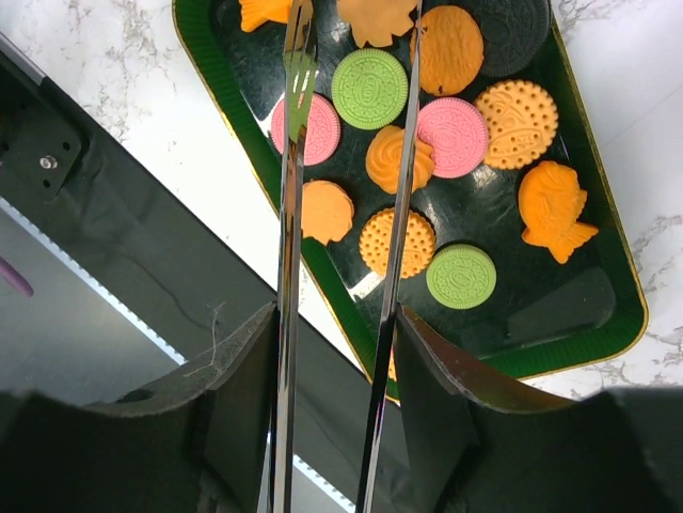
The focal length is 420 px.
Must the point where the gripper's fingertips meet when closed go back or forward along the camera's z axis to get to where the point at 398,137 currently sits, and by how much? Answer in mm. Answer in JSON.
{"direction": "forward", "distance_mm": 89}

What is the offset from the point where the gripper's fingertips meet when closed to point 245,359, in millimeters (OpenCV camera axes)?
(-19, 3, -54)

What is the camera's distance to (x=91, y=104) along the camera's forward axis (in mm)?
299

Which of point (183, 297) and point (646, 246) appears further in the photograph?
point (183, 297)

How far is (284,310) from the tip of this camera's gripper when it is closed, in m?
0.018

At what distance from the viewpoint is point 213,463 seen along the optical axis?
0.070 metres

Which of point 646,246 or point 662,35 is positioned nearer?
point 662,35

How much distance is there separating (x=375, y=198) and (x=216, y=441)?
0.217 metres

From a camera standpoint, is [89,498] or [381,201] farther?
[381,201]

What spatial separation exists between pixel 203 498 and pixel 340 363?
270mm

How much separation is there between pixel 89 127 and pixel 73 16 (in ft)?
0.236

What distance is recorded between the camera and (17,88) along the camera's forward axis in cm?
29.4

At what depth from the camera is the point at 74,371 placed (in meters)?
0.411

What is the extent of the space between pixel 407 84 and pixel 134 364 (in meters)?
0.339

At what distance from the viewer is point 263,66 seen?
0.258 meters

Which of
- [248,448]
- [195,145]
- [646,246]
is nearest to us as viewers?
[248,448]

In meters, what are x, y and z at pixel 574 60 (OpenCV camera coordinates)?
(0.126, -0.106, 0.222)

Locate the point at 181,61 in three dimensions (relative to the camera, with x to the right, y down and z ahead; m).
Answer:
(-0.103, -0.128, 0.271)

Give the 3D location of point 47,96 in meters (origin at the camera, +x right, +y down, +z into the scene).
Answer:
(-0.212, -0.116, 0.299)

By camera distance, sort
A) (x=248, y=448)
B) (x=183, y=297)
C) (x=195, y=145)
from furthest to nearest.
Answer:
(x=183, y=297) → (x=195, y=145) → (x=248, y=448)

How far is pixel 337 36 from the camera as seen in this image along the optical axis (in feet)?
0.790

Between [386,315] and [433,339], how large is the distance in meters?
0.036

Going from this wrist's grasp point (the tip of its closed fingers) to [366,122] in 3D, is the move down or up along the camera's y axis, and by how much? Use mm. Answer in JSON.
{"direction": "up", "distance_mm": 101}

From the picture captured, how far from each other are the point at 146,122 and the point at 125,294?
14.9 centimetres

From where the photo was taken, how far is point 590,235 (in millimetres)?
241

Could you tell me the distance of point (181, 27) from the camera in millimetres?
241

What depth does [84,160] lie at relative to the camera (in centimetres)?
31.4
